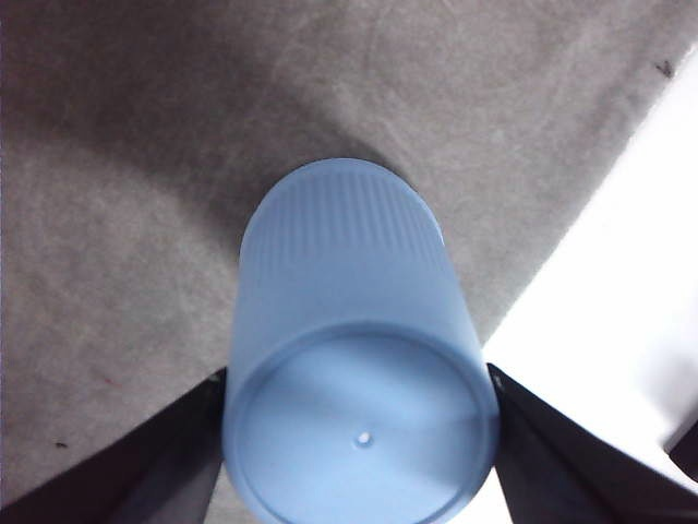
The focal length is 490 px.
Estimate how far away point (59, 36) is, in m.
0.187
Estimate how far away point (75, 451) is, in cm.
24.3
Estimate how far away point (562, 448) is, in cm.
8.3
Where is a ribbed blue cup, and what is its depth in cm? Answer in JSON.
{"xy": [362, 419], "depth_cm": 9.9}
